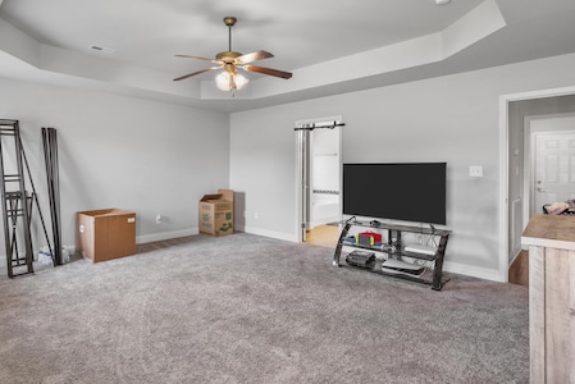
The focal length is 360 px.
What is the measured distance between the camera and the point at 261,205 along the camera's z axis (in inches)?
260

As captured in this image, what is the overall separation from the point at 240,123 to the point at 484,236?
14.2 ft

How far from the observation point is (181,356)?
7.92 feet

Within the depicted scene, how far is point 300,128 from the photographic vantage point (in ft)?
19.5

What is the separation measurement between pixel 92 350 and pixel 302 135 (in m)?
4.46

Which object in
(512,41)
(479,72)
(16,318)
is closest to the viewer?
(16,318)

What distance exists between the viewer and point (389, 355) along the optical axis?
2.61m

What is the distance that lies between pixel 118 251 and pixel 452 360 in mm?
3973

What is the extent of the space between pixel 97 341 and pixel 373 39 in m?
3.94

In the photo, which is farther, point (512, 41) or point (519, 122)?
point (519, 122)

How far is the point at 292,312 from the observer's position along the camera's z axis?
10.5 feet

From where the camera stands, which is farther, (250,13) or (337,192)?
(337,192)

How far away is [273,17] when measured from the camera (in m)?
3.31

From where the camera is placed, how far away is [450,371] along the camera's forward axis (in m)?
2.46

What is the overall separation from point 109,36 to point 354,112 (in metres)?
3.43

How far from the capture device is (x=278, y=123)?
6267 mm

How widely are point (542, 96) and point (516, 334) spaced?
255 cm

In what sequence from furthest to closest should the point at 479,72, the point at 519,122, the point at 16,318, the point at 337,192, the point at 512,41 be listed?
the point at 337,192 → the point at 519,122 → the point at 479,72 → the point at 512,41 → the point at 16,318

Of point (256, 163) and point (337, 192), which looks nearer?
point (256, 163)

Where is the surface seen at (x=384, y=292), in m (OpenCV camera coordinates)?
(0.94, 0.98, 3.83)

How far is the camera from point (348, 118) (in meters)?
5.43

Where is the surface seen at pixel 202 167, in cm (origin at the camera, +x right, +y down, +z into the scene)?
(-161, -48, 658)

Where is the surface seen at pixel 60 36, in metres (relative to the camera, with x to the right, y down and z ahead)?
(-2.49, -1.71, 3.54)
